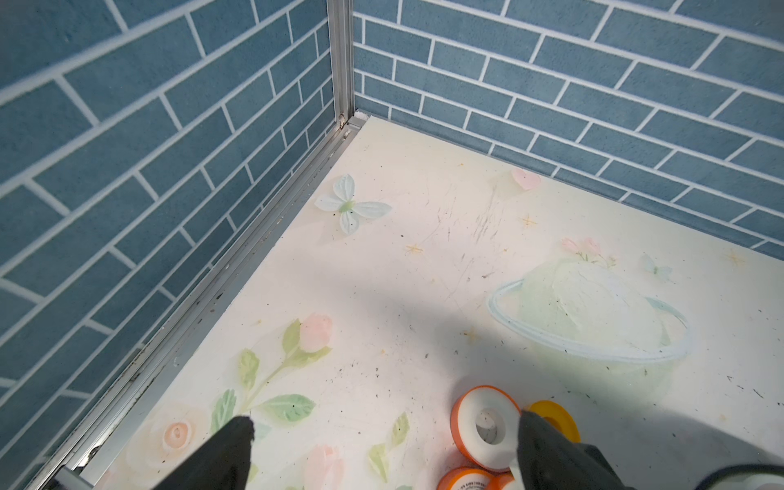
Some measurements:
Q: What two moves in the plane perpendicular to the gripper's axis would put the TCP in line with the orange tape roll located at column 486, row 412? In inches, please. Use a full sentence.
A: The gripper should go 4 inches to the right and 7 inches down.
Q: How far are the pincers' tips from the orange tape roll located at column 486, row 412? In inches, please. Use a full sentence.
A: From the end effector fingertips to the orange tape roll located at column 486, row 412 it is 10 inches.
